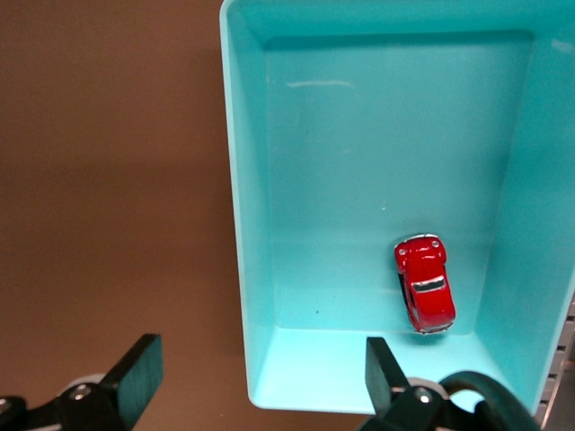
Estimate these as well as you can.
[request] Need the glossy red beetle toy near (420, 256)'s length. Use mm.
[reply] It's about 94 mm long.
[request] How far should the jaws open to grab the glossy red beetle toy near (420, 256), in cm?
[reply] 4.3 cm or so.
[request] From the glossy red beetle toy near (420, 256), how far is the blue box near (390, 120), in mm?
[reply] Looks like 130 mm.
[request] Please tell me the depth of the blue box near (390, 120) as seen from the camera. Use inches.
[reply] 12.2 in.
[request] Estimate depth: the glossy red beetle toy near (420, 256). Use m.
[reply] Around 0.330 m.
